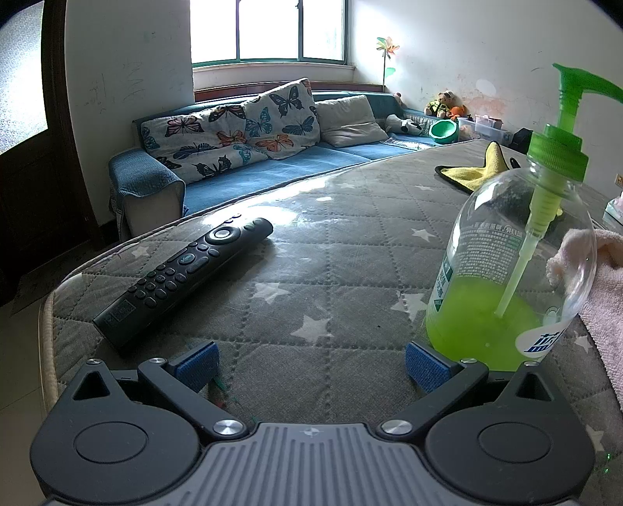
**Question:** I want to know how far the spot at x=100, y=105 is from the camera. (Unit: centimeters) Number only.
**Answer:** 102

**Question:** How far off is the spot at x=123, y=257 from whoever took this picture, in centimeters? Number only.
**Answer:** 23

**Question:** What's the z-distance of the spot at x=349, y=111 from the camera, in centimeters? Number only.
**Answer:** 187

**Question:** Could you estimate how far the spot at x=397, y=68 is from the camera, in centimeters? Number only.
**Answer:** 231

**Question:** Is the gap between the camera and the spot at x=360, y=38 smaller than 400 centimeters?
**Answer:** Yes.

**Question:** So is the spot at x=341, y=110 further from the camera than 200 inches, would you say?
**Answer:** No.

